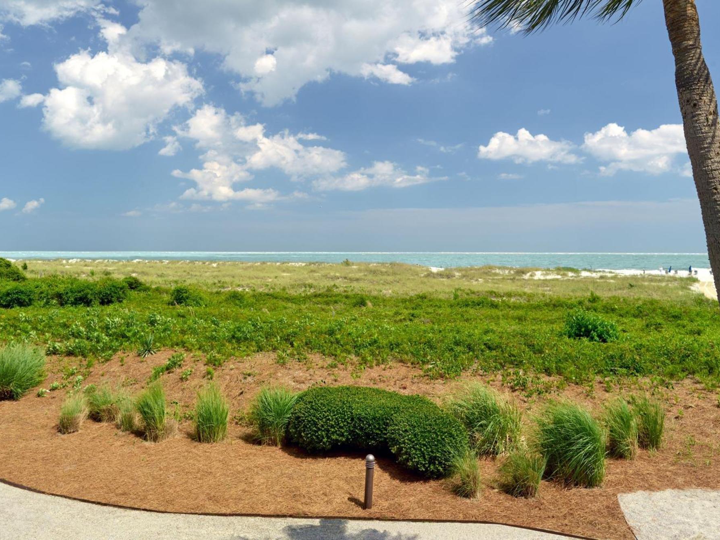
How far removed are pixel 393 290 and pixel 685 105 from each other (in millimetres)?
28635

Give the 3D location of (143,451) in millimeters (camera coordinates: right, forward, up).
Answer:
(-2939, 7186, -2462)

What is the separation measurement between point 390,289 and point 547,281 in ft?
61.3

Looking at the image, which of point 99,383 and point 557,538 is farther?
point 99,383

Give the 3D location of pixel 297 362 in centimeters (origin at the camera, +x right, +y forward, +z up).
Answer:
(-119, 1000, -177)

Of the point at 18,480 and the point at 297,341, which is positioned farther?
the point at 297,341

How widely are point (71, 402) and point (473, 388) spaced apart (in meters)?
6.11

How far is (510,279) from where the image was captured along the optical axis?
47121 mm

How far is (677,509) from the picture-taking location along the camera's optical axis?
17.5 ft

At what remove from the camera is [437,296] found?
25.0 m

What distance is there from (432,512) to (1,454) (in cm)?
591

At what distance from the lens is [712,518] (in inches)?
202

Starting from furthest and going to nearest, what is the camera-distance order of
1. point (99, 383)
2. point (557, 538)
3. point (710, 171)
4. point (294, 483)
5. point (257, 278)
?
point (257, 278) → point (99, 383) → point (294, 483) → point (557, 538) → point (710, 171)

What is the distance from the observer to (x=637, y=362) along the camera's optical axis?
9.67 metres

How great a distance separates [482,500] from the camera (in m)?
5.64

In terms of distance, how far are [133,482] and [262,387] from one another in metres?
2.76

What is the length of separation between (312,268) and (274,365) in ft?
168

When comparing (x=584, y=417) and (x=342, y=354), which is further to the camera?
(x=342, y=354)

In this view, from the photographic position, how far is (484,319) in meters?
15.5

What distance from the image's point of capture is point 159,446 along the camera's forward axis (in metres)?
7.35

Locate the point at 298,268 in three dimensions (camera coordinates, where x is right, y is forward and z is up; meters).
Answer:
(-7.25, 62.32, 0.12)

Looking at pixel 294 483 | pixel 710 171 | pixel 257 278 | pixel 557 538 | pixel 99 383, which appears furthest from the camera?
pixel 257 278

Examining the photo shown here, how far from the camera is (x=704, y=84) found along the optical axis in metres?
3.69
